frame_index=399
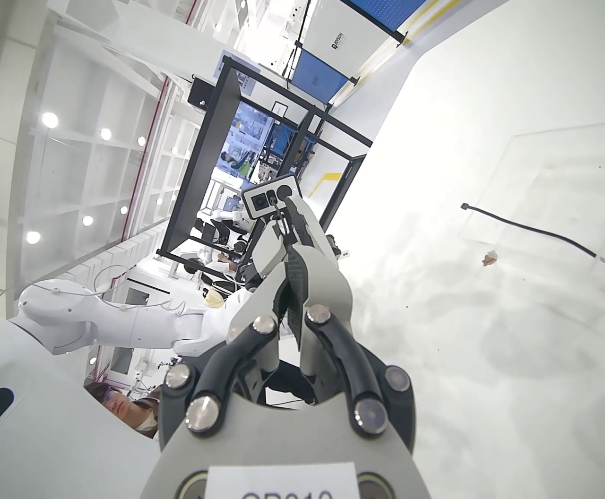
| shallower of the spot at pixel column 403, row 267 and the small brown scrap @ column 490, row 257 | The small brown scrap @ column 490, row 257. |
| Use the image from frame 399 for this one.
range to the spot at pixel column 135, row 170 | 408 cm. |
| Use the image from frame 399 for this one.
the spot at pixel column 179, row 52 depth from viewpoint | 264 cm. |
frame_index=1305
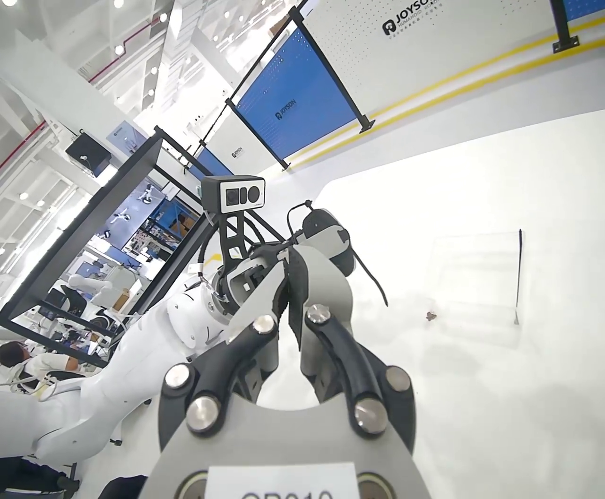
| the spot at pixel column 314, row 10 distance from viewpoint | 177 cm. |
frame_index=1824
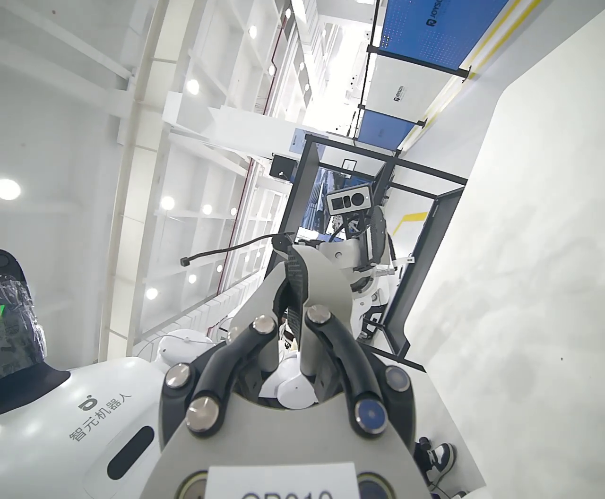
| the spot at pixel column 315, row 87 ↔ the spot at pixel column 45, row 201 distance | 547 cm. |
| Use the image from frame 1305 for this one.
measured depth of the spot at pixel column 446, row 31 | 149 cm. |
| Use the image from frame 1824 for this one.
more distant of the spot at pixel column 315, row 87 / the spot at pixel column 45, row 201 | The spot at pixel column 315, row 87. |
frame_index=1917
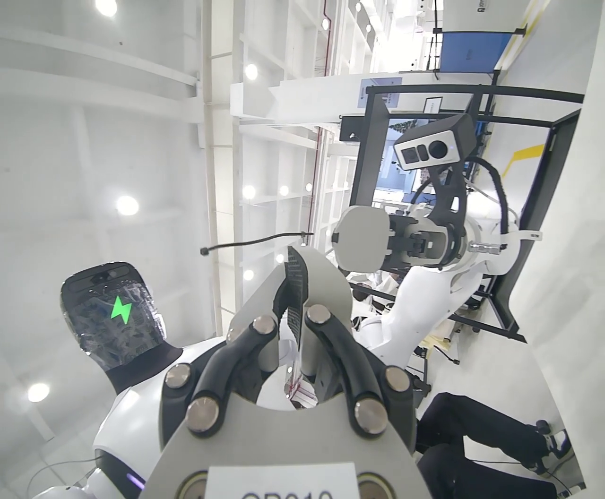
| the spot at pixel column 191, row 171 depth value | 330 cm. |
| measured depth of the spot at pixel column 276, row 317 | 9 cm. |
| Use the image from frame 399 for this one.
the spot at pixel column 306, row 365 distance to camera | 9 cm. |
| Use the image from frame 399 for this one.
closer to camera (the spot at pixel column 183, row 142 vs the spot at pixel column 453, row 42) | The spot at pixel column 453, row 42. |
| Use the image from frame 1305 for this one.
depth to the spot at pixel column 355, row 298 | 39 cm. |
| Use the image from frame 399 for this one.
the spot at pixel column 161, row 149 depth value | 393 cm. |
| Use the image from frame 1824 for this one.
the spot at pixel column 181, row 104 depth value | 269 cm. |
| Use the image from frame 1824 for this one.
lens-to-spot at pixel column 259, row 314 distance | 9 cm. |
